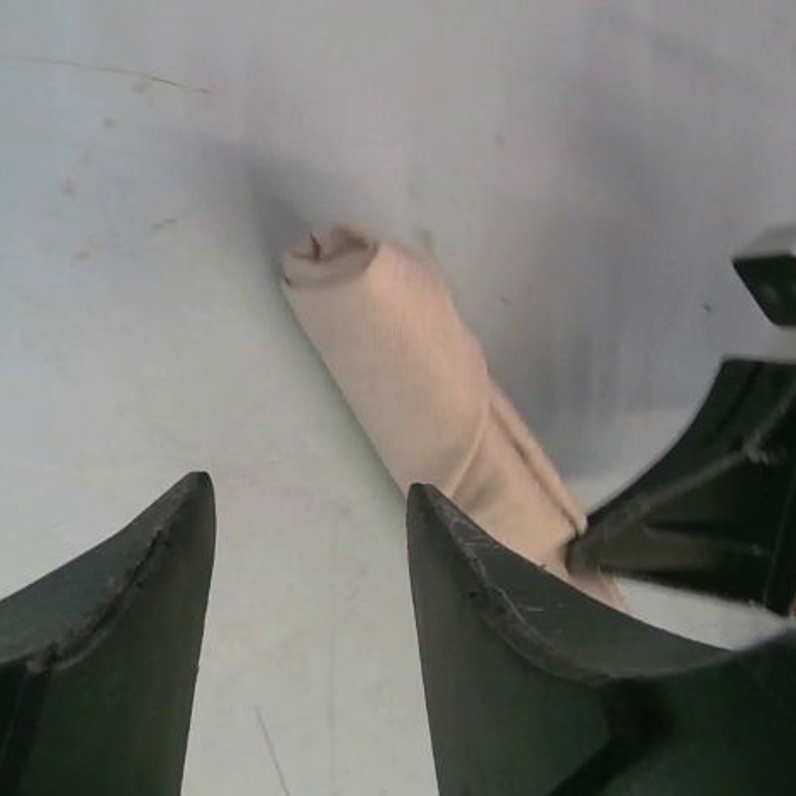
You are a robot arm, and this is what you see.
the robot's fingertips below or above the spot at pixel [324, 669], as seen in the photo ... above
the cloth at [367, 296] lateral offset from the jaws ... 21 millimeters to the right
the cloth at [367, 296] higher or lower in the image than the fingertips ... higher
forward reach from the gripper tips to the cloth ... 116 millimeters
